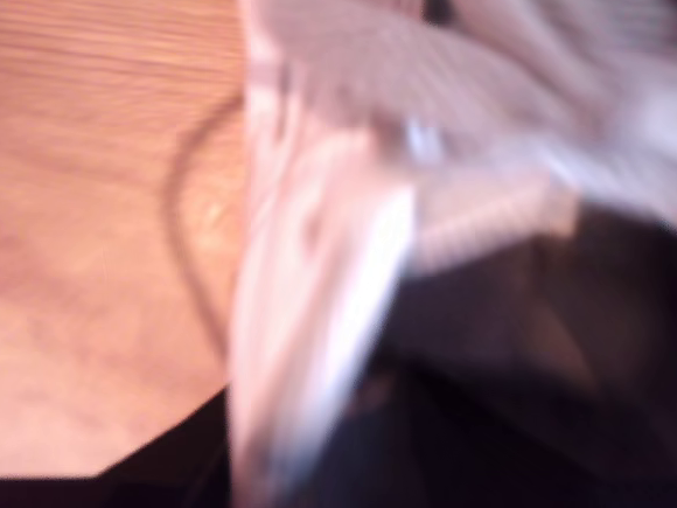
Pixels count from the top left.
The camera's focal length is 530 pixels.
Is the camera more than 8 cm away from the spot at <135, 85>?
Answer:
Yep
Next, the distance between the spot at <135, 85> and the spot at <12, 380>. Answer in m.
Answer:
Just about 0.104 m.
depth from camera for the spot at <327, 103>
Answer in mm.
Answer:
It's 140 mm away.
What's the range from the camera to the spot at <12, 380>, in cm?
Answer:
Roughly 17.2 cm.
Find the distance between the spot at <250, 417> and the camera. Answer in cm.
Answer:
About 10.2 cm.
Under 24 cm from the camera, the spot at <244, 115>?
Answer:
Yep
